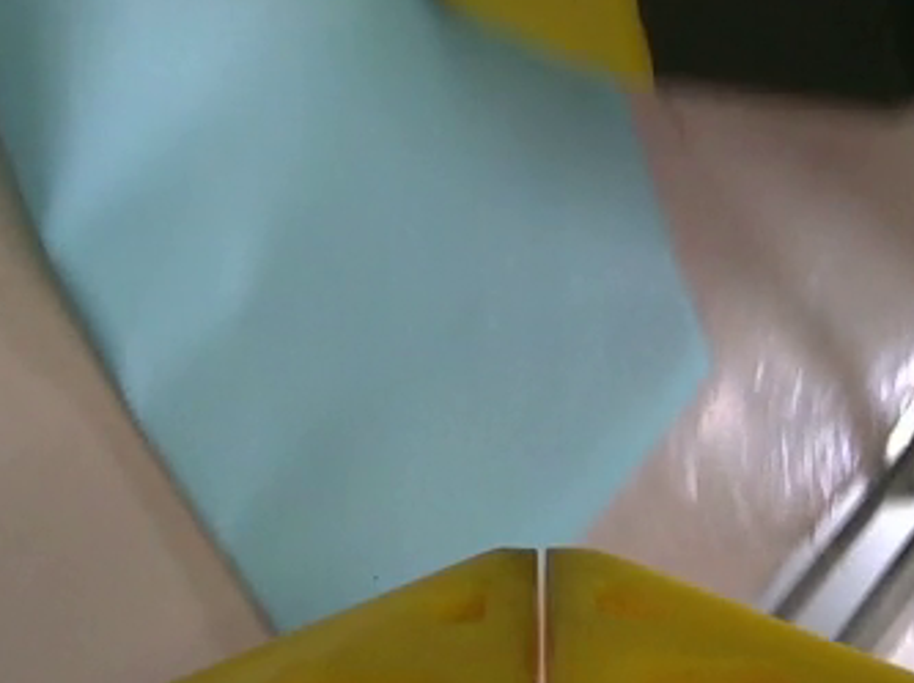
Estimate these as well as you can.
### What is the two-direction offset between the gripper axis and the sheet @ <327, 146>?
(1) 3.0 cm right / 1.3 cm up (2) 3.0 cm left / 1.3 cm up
2

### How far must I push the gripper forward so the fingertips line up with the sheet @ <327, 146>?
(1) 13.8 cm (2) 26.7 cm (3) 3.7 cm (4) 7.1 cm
4

